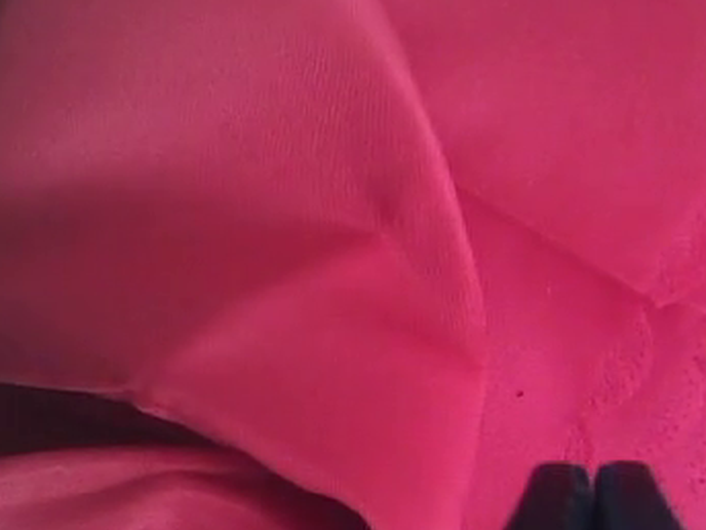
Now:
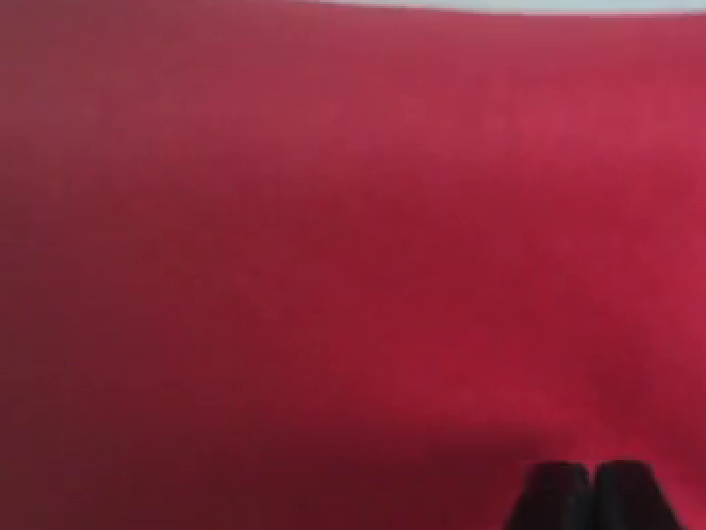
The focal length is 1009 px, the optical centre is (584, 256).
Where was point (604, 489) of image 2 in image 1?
on the gripper
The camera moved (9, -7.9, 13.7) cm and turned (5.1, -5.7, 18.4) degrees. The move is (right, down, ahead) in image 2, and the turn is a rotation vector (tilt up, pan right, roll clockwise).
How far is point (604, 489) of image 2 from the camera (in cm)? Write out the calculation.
Same point in image 1: it moves with the camera, so can't triangulate
Depth by eye ≈ 10.7 cm
